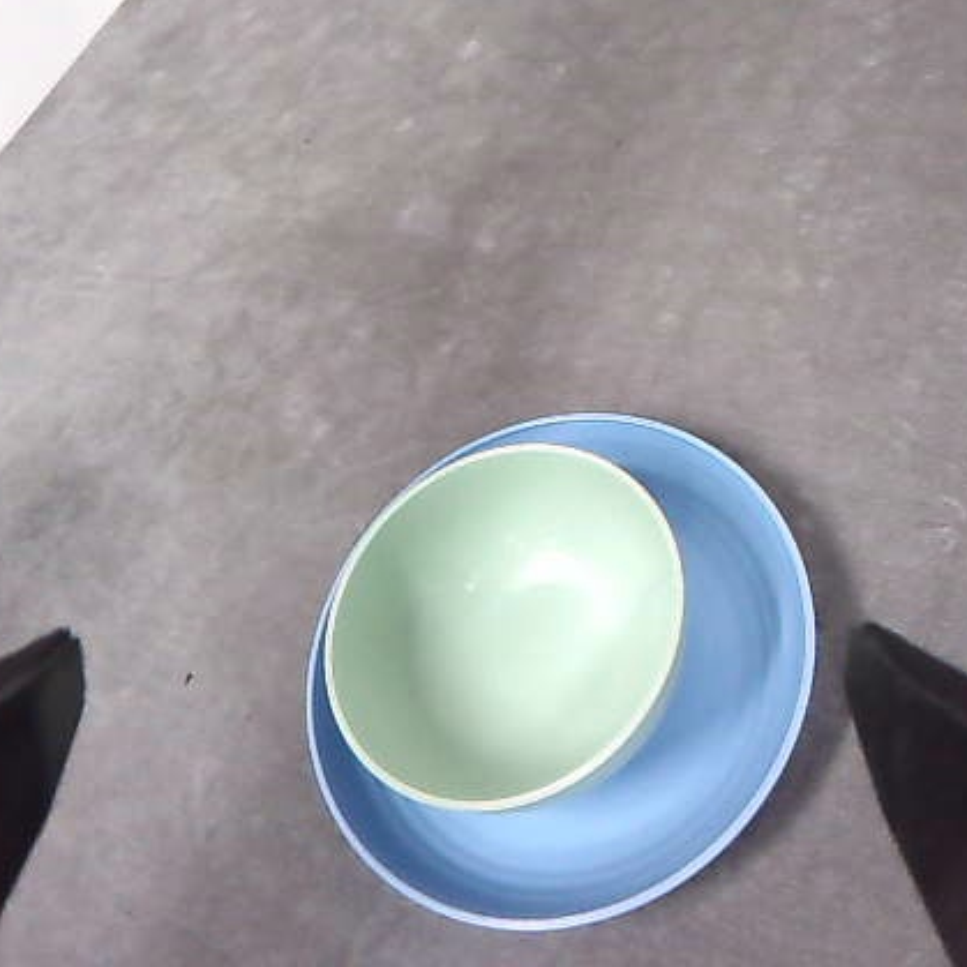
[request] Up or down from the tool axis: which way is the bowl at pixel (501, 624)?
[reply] Down.
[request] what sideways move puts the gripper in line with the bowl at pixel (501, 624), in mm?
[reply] Right 15 millimetres.
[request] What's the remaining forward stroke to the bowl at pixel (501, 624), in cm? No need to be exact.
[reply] 26 centimetres.
